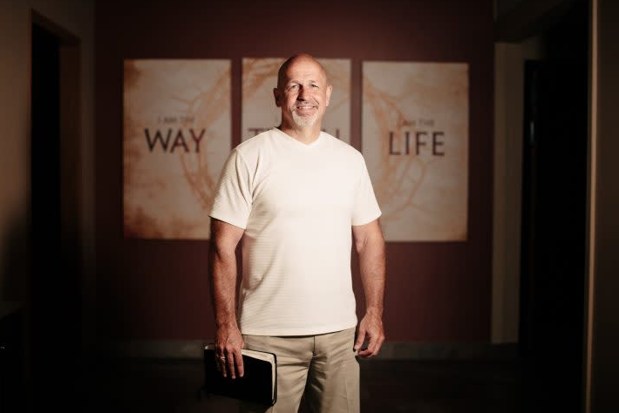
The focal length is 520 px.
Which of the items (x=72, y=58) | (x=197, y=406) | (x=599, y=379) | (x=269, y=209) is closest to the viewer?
(x=269, y=209)

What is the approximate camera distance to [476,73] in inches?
142

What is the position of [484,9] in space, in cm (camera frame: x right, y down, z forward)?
(122, -138, 361)

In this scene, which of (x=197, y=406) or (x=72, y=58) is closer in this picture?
(x=197, y=406)

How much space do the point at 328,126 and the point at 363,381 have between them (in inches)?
66.5

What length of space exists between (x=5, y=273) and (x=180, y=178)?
132 cm

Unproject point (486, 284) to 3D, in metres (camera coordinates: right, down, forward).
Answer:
(1.25, 0.55, 3.68)

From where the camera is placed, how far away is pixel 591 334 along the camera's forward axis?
2.41m

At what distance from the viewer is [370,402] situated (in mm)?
2928

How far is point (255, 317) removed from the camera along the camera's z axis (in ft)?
5.46

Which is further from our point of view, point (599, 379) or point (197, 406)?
point (197, 406)

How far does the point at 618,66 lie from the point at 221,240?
1.86 meters

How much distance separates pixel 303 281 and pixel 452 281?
228 cm

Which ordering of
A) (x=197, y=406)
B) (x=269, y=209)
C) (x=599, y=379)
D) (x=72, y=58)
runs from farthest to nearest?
(x=72, y=58) → (x=197, y=406) → (x=599, y=379) → (x=269, y=209)

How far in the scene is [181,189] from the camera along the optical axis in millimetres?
3590

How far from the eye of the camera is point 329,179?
5.59 feet

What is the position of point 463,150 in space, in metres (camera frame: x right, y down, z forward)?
(1.07, -0.39, 3.62)

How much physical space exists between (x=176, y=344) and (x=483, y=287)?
7.22ft

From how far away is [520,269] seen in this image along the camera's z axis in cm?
371

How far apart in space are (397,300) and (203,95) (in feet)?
6.48

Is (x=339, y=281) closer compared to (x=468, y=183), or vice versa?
(x=339, y=281)

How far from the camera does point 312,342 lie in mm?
1682

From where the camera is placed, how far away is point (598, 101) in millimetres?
2355
